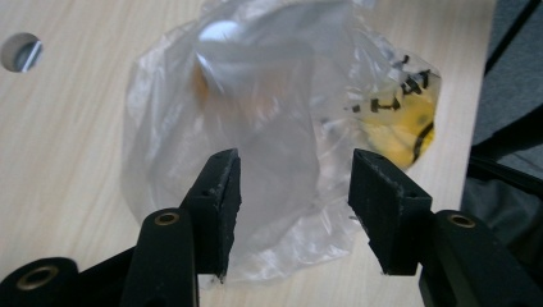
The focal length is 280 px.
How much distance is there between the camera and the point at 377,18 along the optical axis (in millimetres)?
317

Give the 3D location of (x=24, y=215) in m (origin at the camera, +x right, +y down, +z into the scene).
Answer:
(-0.259, 0.065, 0.290)

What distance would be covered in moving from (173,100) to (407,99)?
21.7 centimetres

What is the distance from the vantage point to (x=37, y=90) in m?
0.31

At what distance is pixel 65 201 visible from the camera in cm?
29.1

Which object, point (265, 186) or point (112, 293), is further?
point (265, 186)

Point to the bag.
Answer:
(256, 128)

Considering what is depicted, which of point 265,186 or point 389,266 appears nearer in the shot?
point 389,266

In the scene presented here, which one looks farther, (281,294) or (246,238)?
(281,294)

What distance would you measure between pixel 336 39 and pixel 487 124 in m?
0.95

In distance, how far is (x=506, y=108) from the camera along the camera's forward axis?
958 mm

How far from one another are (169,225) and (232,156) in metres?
0.04

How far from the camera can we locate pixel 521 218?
14.19 inches

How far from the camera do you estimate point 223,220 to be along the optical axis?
7.7cm

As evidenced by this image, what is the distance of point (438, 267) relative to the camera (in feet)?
0.22

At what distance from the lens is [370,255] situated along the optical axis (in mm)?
278

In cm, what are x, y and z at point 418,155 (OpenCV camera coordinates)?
(13.4, 0.2, 25.4)

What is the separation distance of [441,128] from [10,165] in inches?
18.35
